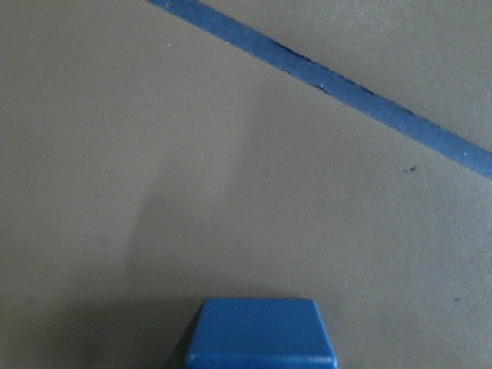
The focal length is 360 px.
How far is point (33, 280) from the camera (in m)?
0.170
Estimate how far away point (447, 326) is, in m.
0.167
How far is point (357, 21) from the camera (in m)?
0.155
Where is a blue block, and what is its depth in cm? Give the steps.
Position in the image: (241, 334)
Edge pixels: (194, 333), (326, 333)
Apparent size = 326 - 194 = 132 px
Real size ≈ 5.0 cm
Distance from the camera = focal length × real size / apparent size = 360 × 5.0 / 132 = 13.6 cm
